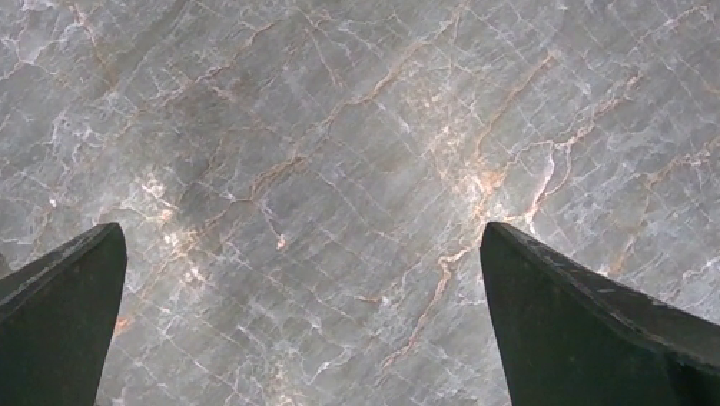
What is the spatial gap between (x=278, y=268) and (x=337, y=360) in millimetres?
55

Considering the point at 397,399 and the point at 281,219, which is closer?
the point at 281,219

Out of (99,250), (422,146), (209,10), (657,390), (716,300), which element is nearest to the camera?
(657,390)

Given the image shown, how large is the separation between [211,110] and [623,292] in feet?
0.708

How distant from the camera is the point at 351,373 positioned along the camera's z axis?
1.017 ft

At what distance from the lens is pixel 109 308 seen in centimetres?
13.5

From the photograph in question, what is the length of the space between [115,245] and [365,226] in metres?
0.174

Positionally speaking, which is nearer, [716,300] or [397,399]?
[397,399]

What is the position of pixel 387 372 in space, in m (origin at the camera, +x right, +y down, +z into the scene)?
(0.012, 0.083, 0.313)

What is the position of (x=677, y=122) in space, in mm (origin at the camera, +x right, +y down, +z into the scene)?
(159, -41, 321)

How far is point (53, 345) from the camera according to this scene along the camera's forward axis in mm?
103

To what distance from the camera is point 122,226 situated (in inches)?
11.04

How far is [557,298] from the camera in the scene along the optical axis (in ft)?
0.352

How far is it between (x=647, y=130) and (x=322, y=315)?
0.186 m

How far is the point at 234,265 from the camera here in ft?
0.959

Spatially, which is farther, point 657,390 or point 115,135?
point 115,135

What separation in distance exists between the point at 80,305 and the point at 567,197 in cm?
25.5

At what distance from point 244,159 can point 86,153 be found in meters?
0.072

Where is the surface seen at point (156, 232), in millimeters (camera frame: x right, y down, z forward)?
(-95, 14, 284)

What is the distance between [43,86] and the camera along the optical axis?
0.266 meters

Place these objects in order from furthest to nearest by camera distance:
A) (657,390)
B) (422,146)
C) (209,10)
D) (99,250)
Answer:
(422,146)
(209,10)
(99,250)
(657,390)

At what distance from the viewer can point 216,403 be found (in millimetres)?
300

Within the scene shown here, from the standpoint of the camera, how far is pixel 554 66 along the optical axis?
0.306 meters
